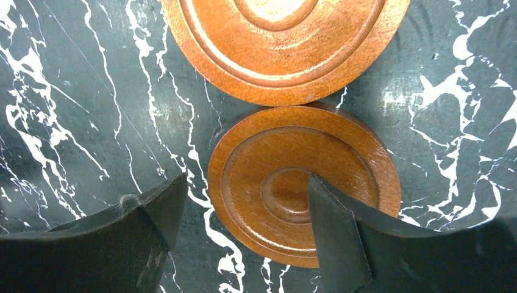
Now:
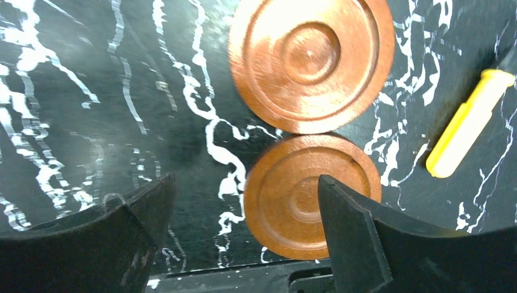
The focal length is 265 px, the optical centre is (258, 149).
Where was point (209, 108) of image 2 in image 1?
[205, 198]
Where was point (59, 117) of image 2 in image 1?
[82, 183]
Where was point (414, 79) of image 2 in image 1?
[457, 207]
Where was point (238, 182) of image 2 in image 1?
[236, 263]
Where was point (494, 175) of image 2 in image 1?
out of view
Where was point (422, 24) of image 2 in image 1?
[479, 146]
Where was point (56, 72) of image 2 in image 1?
[75, 149]
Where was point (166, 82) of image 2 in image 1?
[164, 170]
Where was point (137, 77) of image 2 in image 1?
[139, 162]
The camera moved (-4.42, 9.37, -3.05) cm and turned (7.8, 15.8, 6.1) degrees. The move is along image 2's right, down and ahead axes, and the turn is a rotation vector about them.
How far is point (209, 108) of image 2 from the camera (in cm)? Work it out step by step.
Same point in image 1: (205, 198)
Lens distortion: small
Corrected for the turn = (205, 198) rotated by (-7.8, -15.8, -6.1) degrees = (127, 254)
Disparity in y = 254 − 108 = 146 px
Pixels from centre = 254 − 149 = 105 px
Depth = (focal length × move down − pixels from centre × move ahead) ÷ disparity = (265 × 9.37 − 105 × (-3.05)) ÷ 146 = (2483.05 − (-320.25)) ÷ 146 = 2803.3 ÷ 146 = 19.2 cm
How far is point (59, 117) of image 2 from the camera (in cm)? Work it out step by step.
Same point in image 1: (82, 183)
Lens distortion: small
Corrected for the turn = (82, 183) rotated by (-7.8, -15.8, -6.1) degrees = (-53, 266)
Disparity in y = 266 − 117 = 149 px
Pixels from centre = 266 − 149 = 117 px
Depth = (focal length × move down − pixels from centre × move ahead) ÷ disparity = (265 × 9.37 − 117 × (-3.05)) ÷ 149 = (2483.05 − (-356.85)) ÷ 149 = 2839.9 ÷ 149 = 19.1 cm
